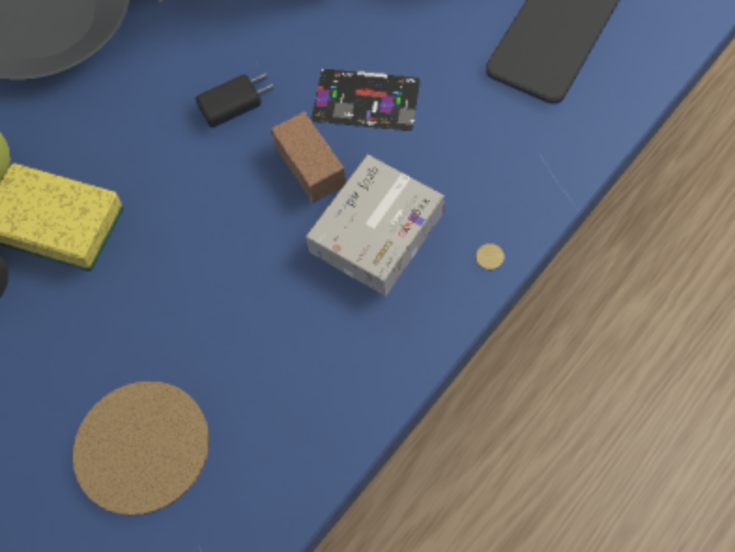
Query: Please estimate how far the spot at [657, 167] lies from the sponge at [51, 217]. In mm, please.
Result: About 1266 mm.
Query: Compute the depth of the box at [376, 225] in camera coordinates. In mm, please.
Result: About 844 mm.
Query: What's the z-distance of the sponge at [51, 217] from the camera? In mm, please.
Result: About 869 mm.
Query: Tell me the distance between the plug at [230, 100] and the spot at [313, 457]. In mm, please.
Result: About 305 mm.
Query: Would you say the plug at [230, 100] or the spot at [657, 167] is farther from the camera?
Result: The spot at [657, 167].
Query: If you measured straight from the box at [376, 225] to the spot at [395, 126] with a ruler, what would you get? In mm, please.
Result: About 111 mm.
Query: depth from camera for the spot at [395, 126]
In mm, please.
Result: About 914 mm.
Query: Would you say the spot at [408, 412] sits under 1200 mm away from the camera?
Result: Yes.
